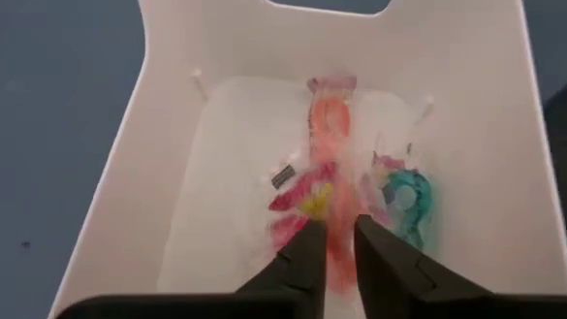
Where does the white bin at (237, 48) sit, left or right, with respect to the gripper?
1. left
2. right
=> 1
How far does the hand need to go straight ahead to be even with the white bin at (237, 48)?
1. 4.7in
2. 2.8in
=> 2
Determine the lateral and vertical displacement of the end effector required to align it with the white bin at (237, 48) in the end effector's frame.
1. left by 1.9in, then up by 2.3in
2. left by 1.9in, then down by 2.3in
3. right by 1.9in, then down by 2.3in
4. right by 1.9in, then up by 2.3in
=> 1
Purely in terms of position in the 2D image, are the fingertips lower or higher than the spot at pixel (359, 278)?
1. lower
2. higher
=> 2
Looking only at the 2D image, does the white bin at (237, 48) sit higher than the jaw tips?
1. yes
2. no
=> 1
